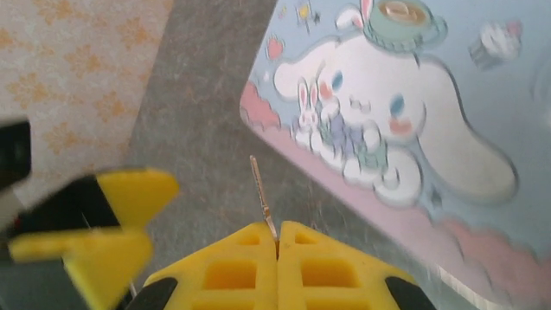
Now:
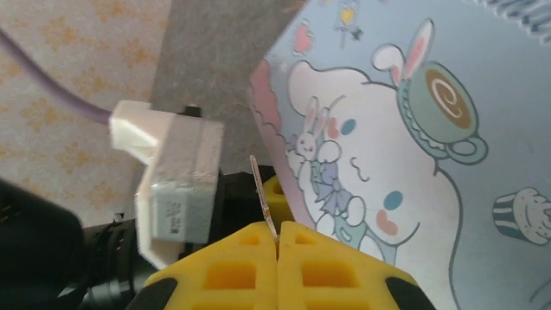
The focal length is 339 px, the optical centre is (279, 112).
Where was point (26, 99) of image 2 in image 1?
[13, 73]
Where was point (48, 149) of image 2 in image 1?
[35, 127]
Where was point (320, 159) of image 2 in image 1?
moved
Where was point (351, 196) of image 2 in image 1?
moved
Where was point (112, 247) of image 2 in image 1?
moved
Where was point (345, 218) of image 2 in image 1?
moved
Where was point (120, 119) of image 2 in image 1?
moved
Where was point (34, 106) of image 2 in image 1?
[21, 82]
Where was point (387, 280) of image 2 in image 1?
on the gripper
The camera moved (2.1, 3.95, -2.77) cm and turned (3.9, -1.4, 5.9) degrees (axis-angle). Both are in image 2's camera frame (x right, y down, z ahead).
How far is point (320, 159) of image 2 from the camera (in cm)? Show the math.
Same point in image 1: it moved, so can't triangulate
Estimated depth ≈ 15.7 cm
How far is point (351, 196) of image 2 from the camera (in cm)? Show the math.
Same point in image 1: it moved, so can't triangulate
Estimated depth ≈ 14.0 cm
